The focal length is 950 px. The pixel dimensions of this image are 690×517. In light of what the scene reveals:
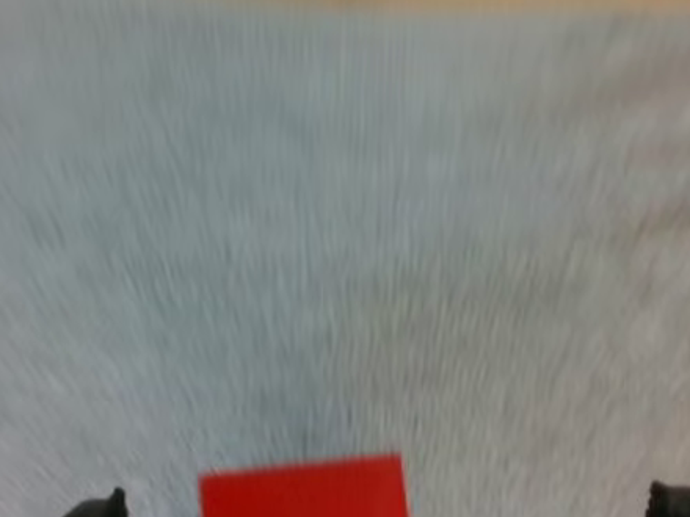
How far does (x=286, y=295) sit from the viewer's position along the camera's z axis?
0.876 ft

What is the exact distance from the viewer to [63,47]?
0.279m

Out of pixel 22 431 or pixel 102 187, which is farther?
pixel 102 187

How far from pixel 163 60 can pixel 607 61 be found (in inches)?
5.31

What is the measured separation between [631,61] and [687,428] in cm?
11.3

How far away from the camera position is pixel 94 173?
0.270 meters

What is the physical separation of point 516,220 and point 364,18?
0.254 feet

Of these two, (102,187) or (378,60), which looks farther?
(378,60)

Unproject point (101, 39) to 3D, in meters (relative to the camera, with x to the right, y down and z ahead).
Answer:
(-0.071, -0.064, 0.281)

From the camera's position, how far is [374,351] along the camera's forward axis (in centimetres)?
26.6

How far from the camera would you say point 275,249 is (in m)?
0.270

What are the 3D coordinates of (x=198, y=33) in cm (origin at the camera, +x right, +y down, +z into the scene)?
(-4.3, -6.7, 28.5)

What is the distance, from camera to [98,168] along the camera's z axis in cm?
27.1

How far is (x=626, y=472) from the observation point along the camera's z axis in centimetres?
26.5

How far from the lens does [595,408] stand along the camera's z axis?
0.881ft

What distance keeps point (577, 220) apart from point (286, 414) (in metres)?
0.104

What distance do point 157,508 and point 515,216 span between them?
130mm

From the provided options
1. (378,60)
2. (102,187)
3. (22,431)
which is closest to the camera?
(22,431)

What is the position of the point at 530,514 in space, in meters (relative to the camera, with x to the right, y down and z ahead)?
(0.050, 0.070, 0.258)

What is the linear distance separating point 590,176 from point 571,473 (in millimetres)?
88

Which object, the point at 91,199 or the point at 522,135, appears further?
the point at 522,135

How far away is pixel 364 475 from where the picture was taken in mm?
180

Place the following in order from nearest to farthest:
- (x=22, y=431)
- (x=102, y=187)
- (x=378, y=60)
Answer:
1. (x=22, y=431)
2. (x=102, y=187)
3. (x=378, y=60)
